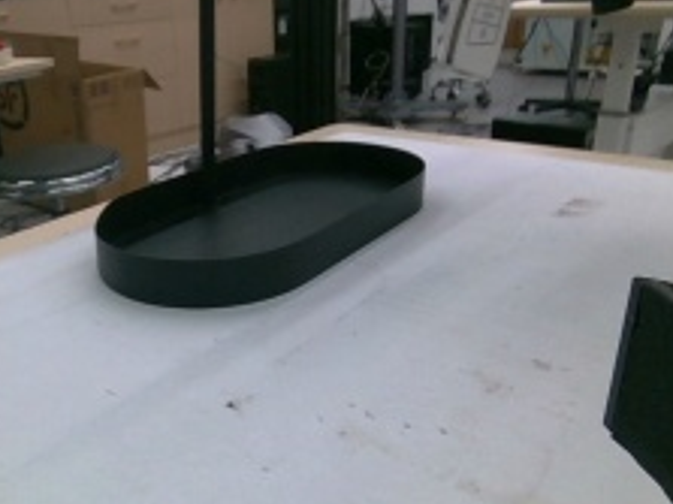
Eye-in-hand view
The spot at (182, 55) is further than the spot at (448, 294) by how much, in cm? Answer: 259.2
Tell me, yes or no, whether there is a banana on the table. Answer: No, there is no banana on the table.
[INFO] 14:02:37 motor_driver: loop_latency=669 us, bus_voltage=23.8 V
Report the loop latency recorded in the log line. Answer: The recorded loop latency is 669 us.
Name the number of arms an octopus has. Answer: An octopus has eight arms.
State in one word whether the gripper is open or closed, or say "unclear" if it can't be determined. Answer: Unclear
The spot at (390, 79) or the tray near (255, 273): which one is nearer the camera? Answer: tray near (255, 273)
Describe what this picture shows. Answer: A dark, shallow tray with rounded ends sits on a white-covered table in a cluttered workspace, with cardboard boxes, a round stool and other equipment in the background.
